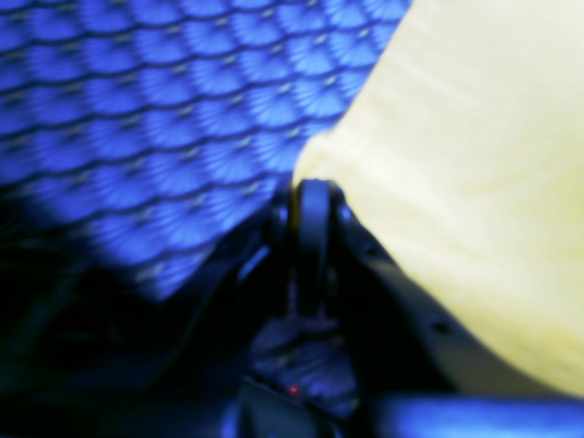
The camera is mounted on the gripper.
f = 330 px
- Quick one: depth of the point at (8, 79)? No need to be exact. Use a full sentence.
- In this image, the depth of the point at (8, 79) is roughly 19 centimetres.
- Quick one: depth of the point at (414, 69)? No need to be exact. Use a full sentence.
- In this image, the depth of the point at (414, 69) is roughly 20 centimetres.
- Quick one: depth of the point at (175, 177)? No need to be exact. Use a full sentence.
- In this image, the depth of the point at (175, 177) is roughly 18 centimetres.
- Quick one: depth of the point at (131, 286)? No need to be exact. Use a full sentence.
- In this image, the depth of the point at (131, 286) is roughly 16 centimetres.
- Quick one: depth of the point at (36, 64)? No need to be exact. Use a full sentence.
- In this image, the depth of the point at (36, 64) is roughly 19 centimetres.
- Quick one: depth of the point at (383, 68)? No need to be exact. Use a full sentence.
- In this image, the depth of the point at (383, 68) is roughly 20 centimetres.
